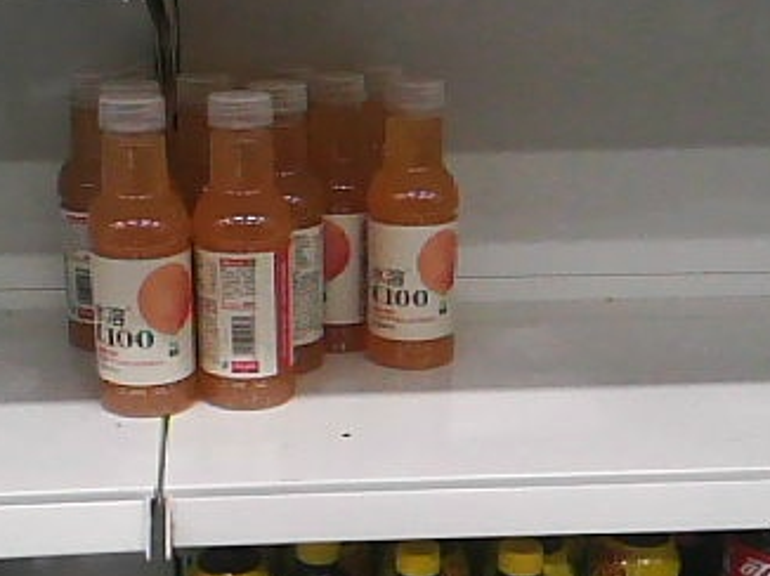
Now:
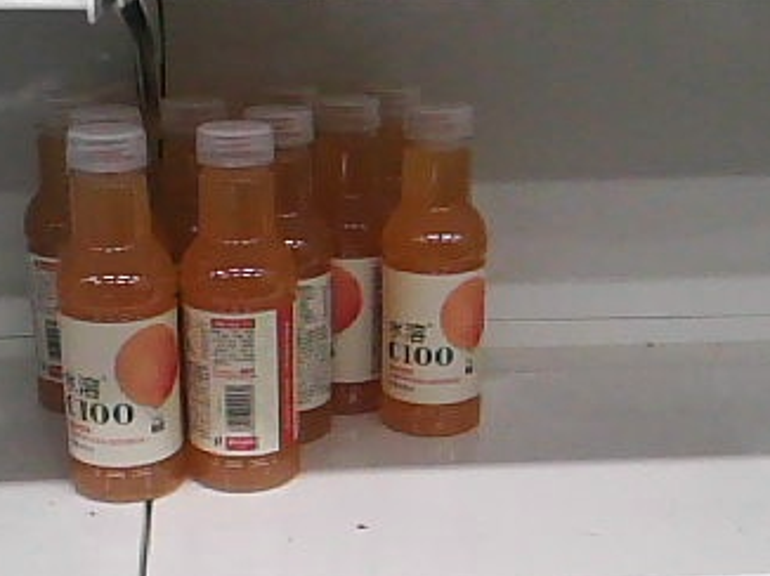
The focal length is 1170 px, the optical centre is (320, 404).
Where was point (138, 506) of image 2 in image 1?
[157, 420]
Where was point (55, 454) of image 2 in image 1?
[85, 382]
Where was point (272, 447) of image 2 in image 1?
[271, 371]
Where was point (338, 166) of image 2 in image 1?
[330, 133]
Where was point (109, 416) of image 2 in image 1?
[133, 341]
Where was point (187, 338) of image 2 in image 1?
[199, 277]
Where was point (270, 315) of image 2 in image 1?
[269, 255]
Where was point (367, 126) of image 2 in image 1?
[354, 99]
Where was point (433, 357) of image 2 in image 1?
[411, 299]
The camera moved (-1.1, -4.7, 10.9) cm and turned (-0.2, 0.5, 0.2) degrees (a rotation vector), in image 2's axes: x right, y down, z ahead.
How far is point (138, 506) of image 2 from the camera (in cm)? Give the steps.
In image 1: (157, 420)
Lens distortion: small
Without the rotation = (157, 420) rotated by (0.2, -0.5, -0.2) degrees = (147, 417)
Parallax in y = 417 - 506 = -89 px
Pixels from centre = 417 - 404 = 13 px
Depth = (focal length * move down - pixels from centre * move ahead) / parallax = (1170 * (-4.7) - 13 * 10.9) / (-89) = (-5499 - 141.7) / (-89) = -5640.7 / (-89) = 63.4 cm
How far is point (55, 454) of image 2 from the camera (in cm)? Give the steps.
In image 1: (85, 382)
Lens distortion: small
Without the rotation = (85, 382) rotated by (0.2, -0.5, -0.2) degrees = (74, 379)
Parallax in y = 379 - 454 = -75 px
Pixels from centre = 379 - 404 = -25 px
Depth = (focal length * move down - pixels from centre * move ahead) / parallax = (1170 * (-4.7) - (-25) * 10.9) / (-75) = (-5499 - (-272.5)) / (-75) = -5226.5 / (-75) = 69.7 cm
